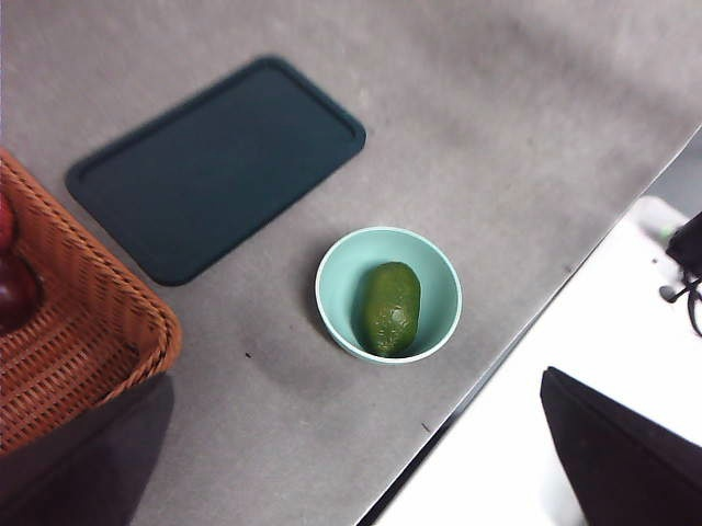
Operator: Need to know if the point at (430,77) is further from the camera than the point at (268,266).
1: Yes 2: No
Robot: 1
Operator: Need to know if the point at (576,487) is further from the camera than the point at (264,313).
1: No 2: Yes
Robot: 1
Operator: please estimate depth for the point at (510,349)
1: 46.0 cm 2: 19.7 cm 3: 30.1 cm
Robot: 1
